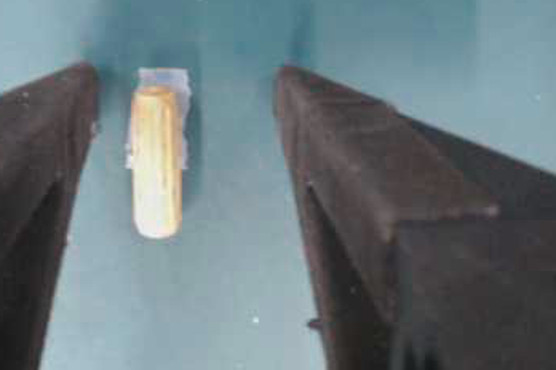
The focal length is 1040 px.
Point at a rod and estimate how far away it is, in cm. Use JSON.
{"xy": [157, 161], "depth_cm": 17.6}
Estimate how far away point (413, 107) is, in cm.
18.0
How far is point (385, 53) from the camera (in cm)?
17.8
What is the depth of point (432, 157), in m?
0.106
